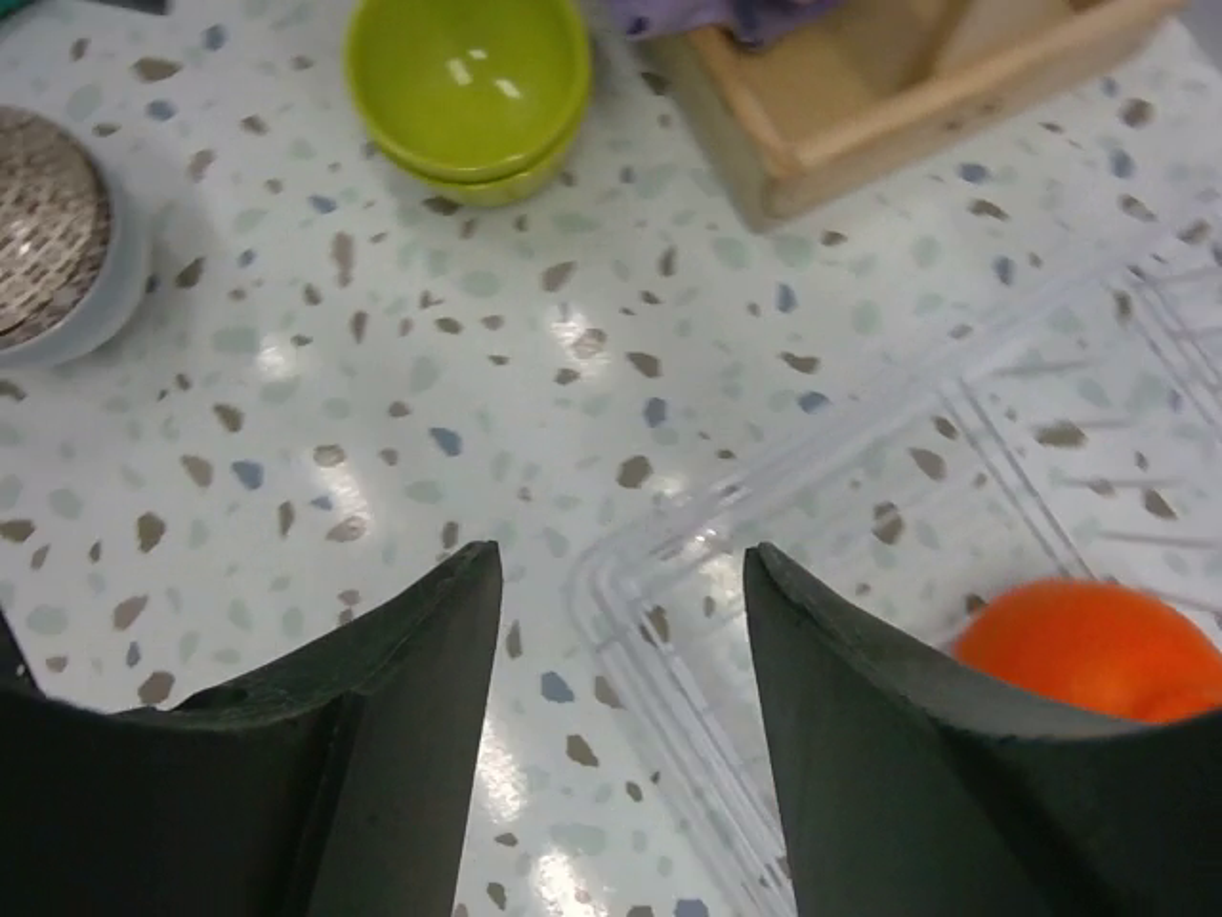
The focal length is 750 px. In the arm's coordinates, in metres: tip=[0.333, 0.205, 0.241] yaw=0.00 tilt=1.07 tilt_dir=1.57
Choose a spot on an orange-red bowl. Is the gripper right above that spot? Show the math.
Orange-red bowl: at (1093, 650)
Going straight down, the gripper lands at: (620, 592)
Error right in the image ≈ 0.186 m
Error up in the image ≈ -0.025 m
Image right, in the arm's axes = (cos(yaw), sin(yaw)) = (cos(0.00), sin(0.00)) = (1.000, 0.000)
Image up, in the arm's axes = (-sin(yaw), cos(yaw)) = (0.000, 1.000)
Move = error right · image right + error up · image up = 0.186 · (1.000, 0.000) + (-0.025) · (0.000, 1.000) = (0.186, -0.025) m
Goal = tip + move = (0.333, 0.205) + (0.186, -0.025) = (0.519, 0.180) m
Distance to move = √(0.186² + (-0.025)²) = 0.188 m
Lined up (within 0.02 m)? 0.188 ≥ 0.02, so no
